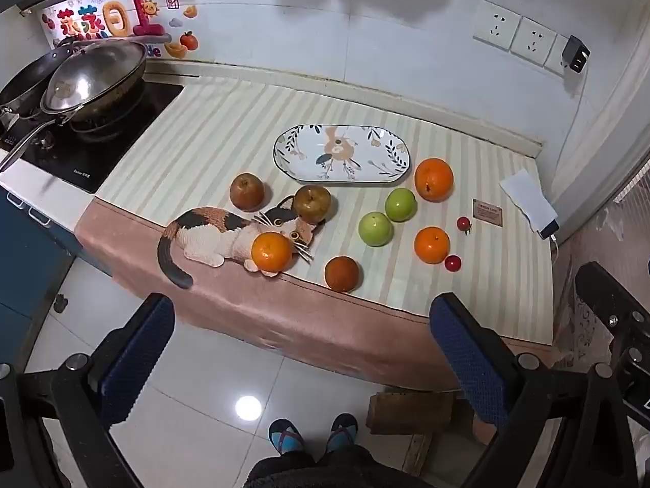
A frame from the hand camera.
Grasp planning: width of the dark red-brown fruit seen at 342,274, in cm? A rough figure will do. Roughly 6 centimeters.
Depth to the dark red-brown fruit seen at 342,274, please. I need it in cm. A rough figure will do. Approximately 45 centimeters.
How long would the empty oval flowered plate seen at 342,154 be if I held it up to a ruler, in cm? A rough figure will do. It comes to about 28 centimeters.
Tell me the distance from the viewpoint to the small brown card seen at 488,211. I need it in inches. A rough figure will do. The camera is 22 inches from the small brown card seen at 488,211.
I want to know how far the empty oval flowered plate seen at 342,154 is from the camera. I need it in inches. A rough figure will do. 25 inches or so.
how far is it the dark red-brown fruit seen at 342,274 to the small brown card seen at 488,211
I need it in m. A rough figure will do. About 0.36 meters.
